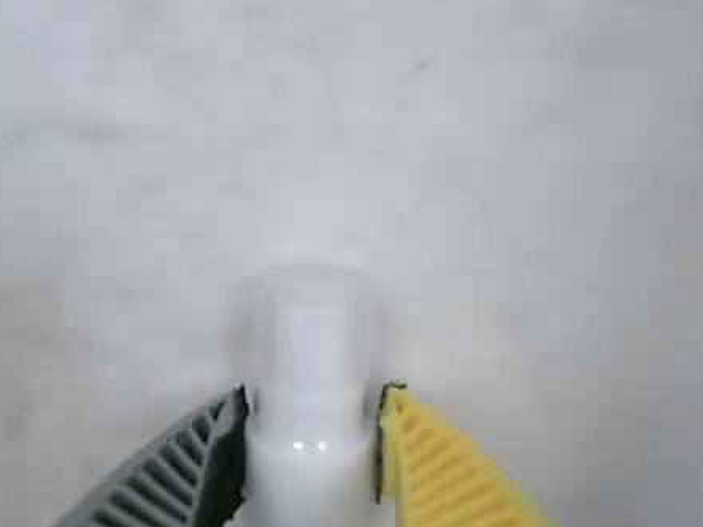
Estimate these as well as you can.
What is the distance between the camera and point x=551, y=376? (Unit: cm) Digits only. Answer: 13.5
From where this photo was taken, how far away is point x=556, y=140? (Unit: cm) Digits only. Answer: 12.6
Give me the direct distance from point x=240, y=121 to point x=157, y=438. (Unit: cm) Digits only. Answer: 5.5
